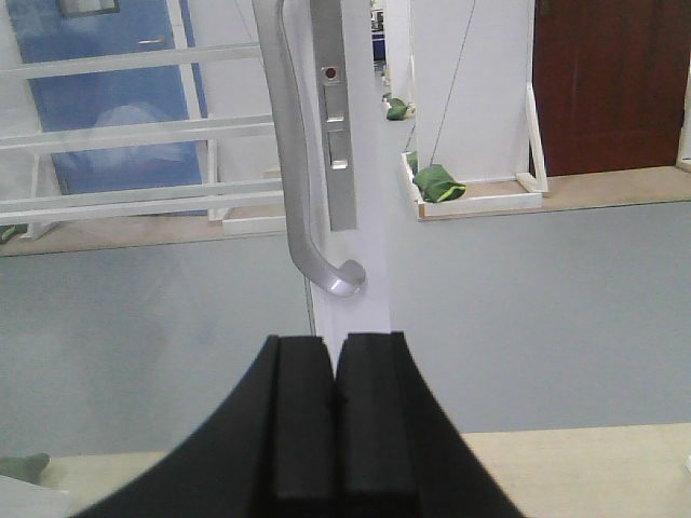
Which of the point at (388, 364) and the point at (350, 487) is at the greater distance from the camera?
point at (388, 364)

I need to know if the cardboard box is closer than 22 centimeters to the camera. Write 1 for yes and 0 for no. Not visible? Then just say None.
None

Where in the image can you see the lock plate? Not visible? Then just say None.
(337, 120)

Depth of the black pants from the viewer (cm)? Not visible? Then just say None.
None

